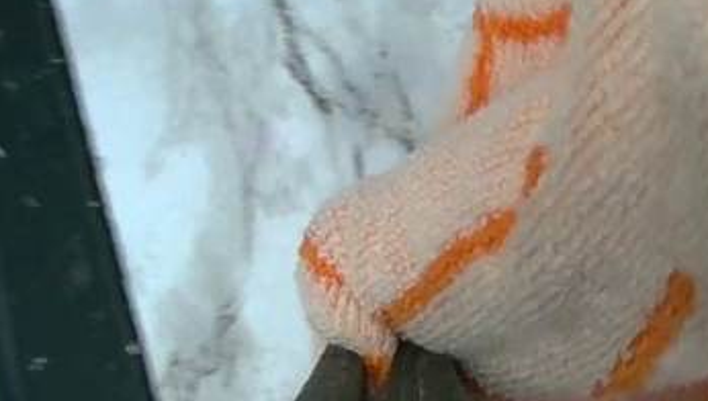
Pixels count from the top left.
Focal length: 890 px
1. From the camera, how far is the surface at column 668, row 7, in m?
0.089 metres
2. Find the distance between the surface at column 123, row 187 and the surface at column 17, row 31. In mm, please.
54 millimetres
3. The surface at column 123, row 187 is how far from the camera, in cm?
23.3 centimetres
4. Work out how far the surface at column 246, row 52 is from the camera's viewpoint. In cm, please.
21.0 centimetres
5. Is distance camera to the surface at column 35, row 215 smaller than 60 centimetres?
Yes
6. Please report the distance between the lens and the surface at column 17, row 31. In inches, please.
9.8 inches
